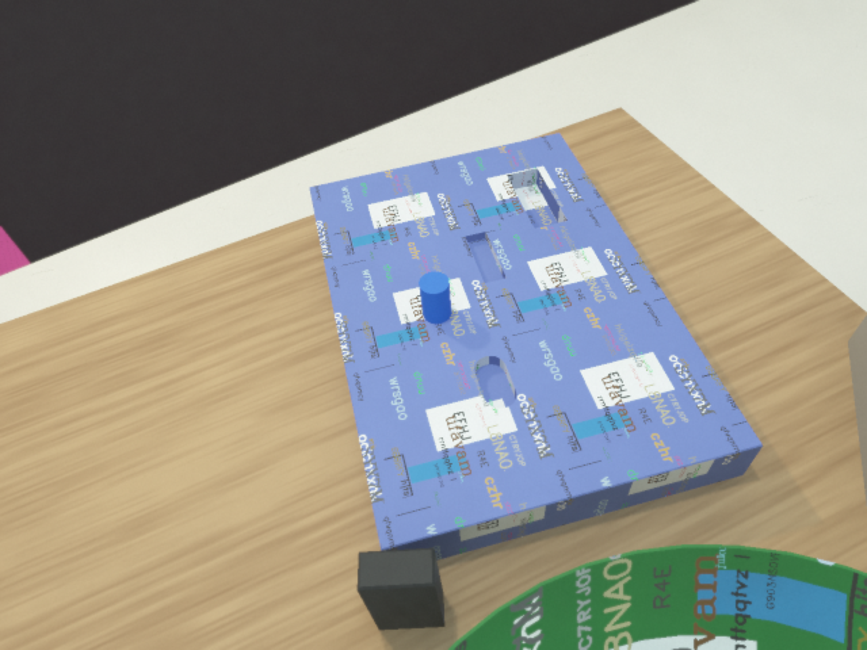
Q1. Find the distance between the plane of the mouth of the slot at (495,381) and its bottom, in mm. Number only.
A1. 6

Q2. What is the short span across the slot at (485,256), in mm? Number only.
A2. 11

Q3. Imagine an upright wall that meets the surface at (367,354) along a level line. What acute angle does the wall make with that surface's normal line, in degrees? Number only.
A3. 0

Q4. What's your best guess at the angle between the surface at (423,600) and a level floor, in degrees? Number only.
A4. 90

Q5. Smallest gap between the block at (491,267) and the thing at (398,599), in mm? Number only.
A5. 9

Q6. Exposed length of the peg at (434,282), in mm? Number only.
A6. 21

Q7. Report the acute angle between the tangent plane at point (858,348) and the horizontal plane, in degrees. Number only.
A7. 90

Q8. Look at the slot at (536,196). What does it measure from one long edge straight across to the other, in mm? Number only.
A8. 18

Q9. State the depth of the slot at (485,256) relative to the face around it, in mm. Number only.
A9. 5

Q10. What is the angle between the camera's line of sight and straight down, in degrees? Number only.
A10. 39

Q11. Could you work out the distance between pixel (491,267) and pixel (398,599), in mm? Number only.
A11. 168

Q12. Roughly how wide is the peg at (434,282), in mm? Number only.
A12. 13

